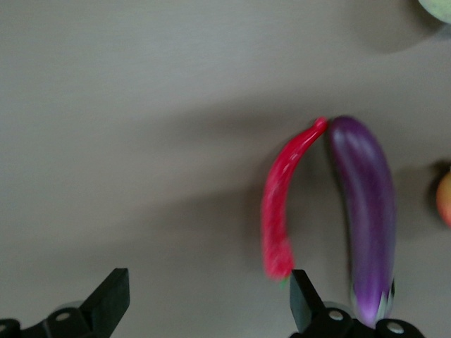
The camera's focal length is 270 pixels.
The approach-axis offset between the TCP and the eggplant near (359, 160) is 6.0 centimetres.
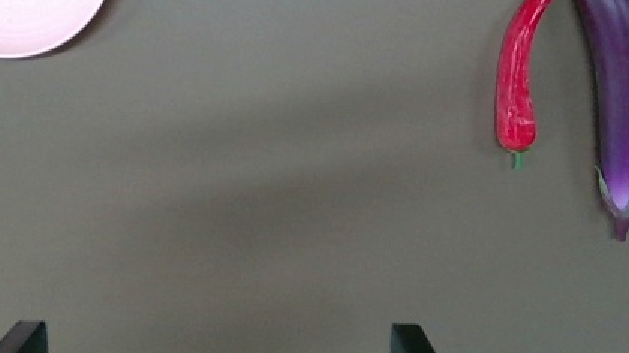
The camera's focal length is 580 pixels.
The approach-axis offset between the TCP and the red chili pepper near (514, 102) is 33.9 centimetres.
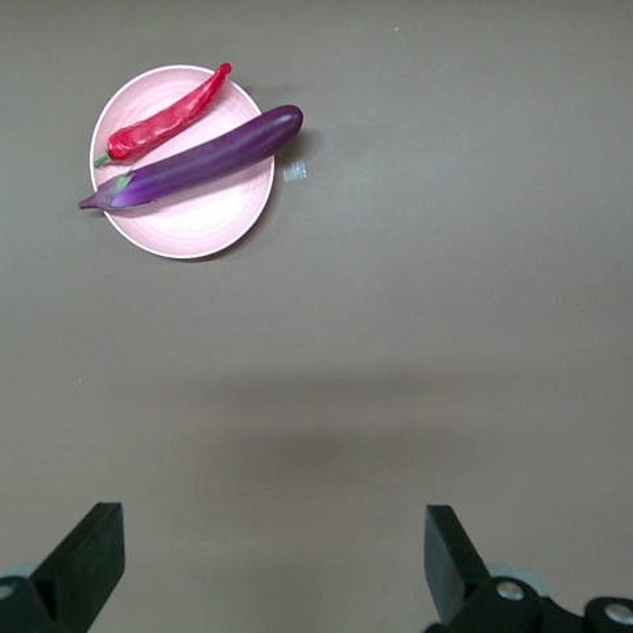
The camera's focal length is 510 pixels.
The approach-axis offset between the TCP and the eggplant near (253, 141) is 35.8 centimetres.
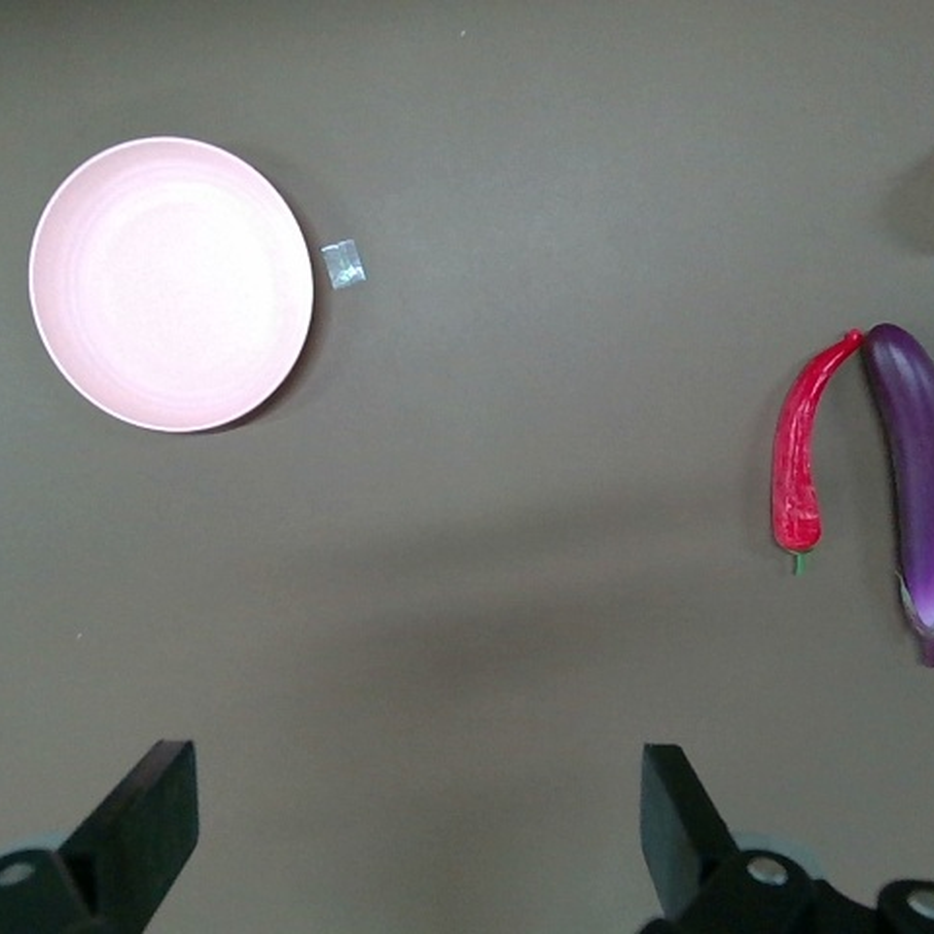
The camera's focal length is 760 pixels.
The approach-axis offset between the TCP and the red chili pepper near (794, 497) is 36.7 centimetres.
